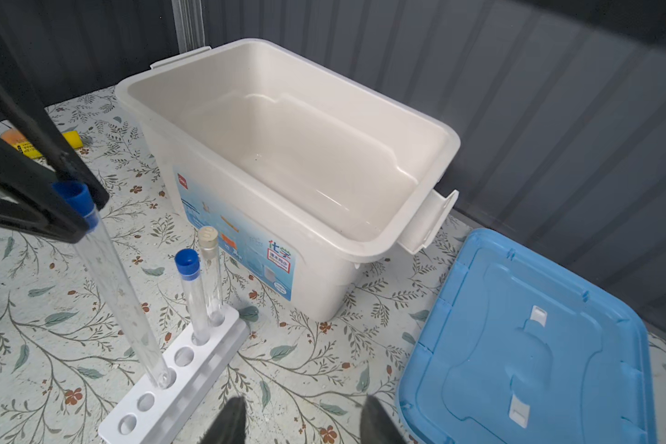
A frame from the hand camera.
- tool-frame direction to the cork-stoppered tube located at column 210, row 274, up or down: Down.
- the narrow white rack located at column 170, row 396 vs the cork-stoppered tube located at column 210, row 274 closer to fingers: The cork-stoppered tube.
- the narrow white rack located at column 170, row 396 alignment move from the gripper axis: Left: 4.4 inches; down: 5.8 inches.
